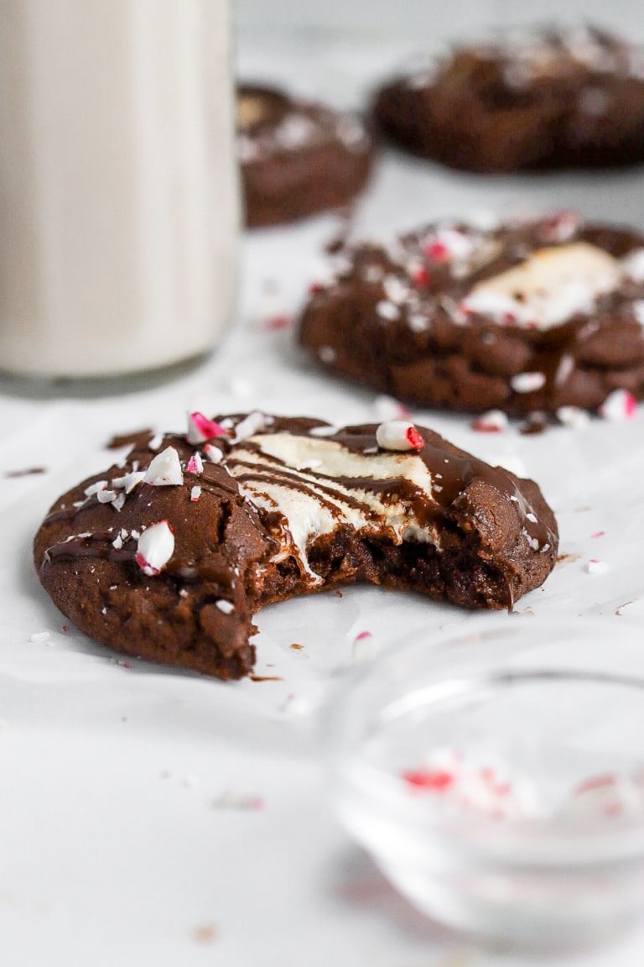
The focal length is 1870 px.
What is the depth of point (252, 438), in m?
0.31
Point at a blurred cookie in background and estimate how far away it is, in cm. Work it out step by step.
Pixel: (298, 156)
Endpoints: (236, 122), (360, 190)
Apparent size = sqrt((360 - 236)**2 + (190 - 122)**2) = 141 px
Physical size ~ 3.4 cm
Depth = focal length * physical size / apparent size = 1870 * 3.4 / 141 = 45.1 cm
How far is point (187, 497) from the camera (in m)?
0.29
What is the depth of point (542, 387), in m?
0.35
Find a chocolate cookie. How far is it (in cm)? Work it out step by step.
Pixel: (281, 533)
Endpoints: (33, 556), (547, 506)
Apparent size = sqrt((547 - 33)**2 + (556 - 506)**2) = 516 px
Physical size ~ 8.0 cm
Depth = focal length * physical size / apparent size = 1870 * 8.0 / 516 = 29.0 cm
